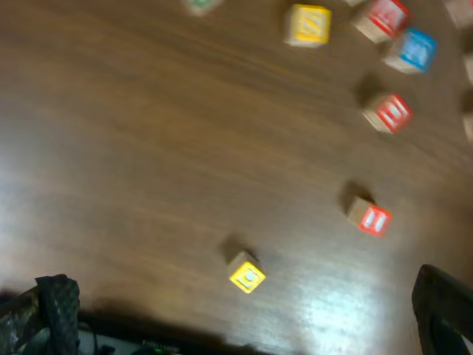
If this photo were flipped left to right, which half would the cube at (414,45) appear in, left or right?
left
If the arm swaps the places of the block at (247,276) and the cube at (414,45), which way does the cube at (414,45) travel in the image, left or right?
left
